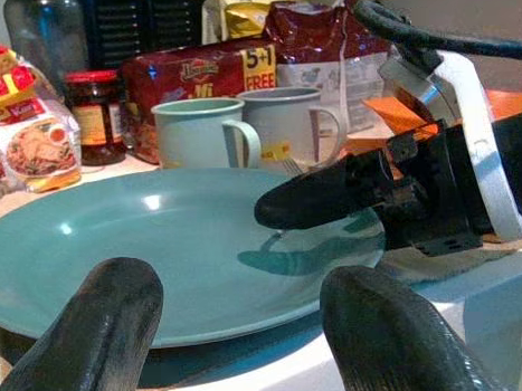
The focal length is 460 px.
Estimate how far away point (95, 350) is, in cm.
6.7
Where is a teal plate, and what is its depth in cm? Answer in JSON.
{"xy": [237, 278], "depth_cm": 25.1}
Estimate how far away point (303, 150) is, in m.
0.423
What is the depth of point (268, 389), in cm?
18.9
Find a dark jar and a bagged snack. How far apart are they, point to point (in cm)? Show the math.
Dark jar: pixel (93, 89), depth ~ 51.7 cm
Bagged snack: pixel (21, 136), depth ~ 44.0 cm
Gap across the image ~ 8.7 cm
Depth gap = 51.7 - 44.0 = 7.7 cm
Total distance = sqrt(gap across the image**2 + depth gap**2) = sqrt(8.7**2 + 7.7**2) = 11.6 cm
